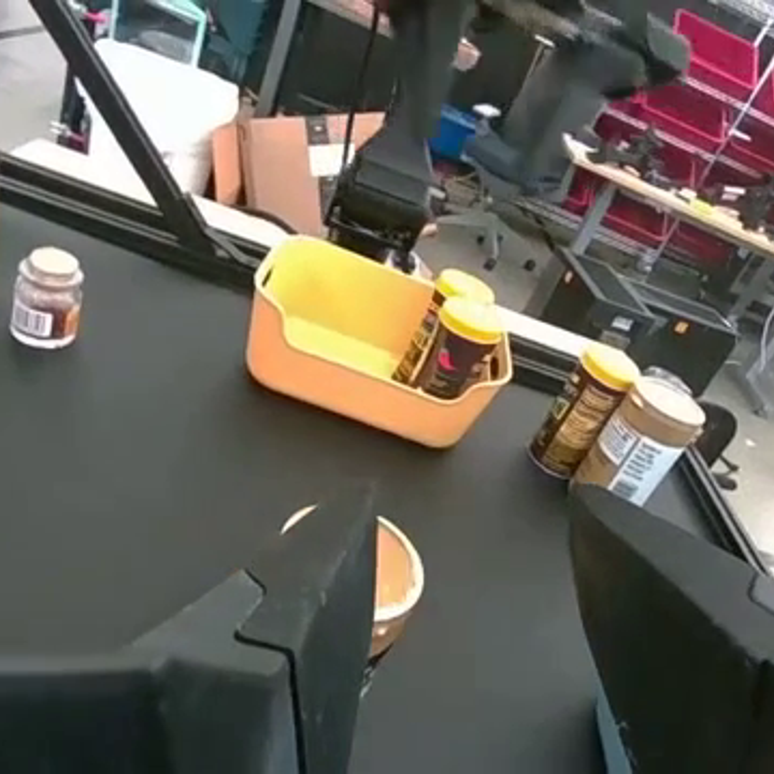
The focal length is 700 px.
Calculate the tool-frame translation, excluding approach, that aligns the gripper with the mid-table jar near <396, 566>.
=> left by 1.6 centimetres, then down by 10.4 centimetres
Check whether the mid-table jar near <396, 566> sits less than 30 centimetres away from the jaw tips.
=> yes
